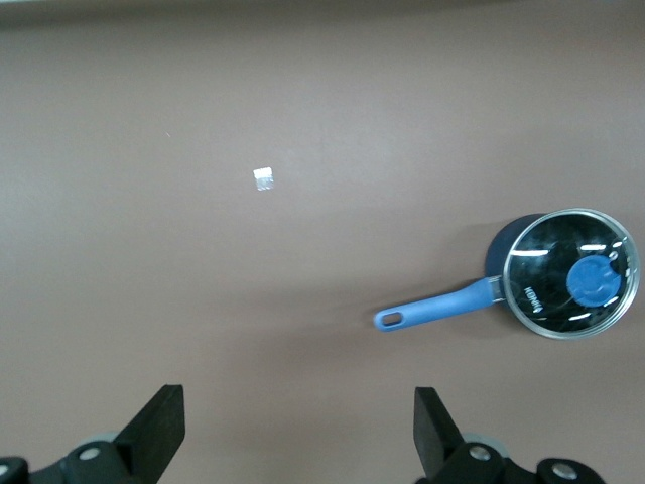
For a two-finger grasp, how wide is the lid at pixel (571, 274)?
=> roughly 17.5 cm
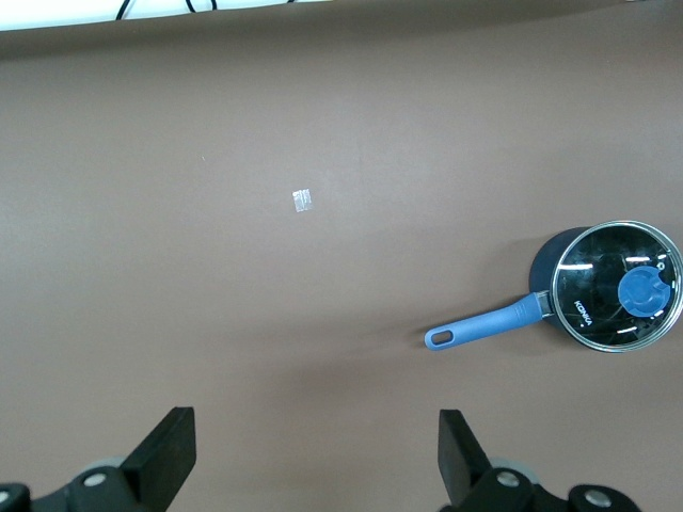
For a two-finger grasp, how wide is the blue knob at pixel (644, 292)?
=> roughly 5.3 cm
